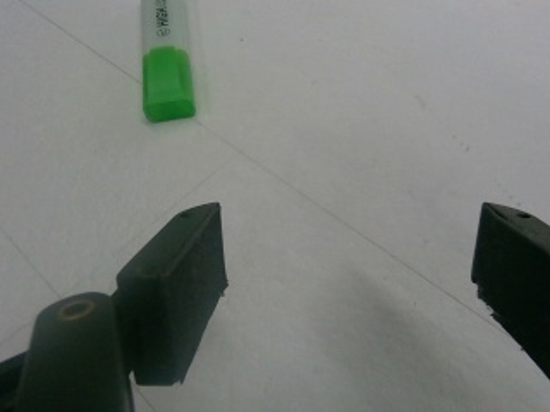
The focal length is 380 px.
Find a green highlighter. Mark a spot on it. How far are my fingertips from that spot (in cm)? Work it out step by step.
Where the fingertips would meet: pixel (345, 227), depth ≈ 11.2 cm
Green highlighter: pixel (165, 64), depth ≈ 18.8 cm
Ahead = object depth - fingertip depth = 18.8 - 11.2 = 7.6 cm
Right of the fingertips ≈ -8.5 cm
Down from the fingertips ≈ -7.8 cm
Total distance = √(ahead² + right² + down²) = √(7.6² + (-8.5)² + (-7.8)²) = 13.8 cm
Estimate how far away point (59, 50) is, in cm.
21.8
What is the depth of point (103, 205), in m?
0.160
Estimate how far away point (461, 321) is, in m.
0.137
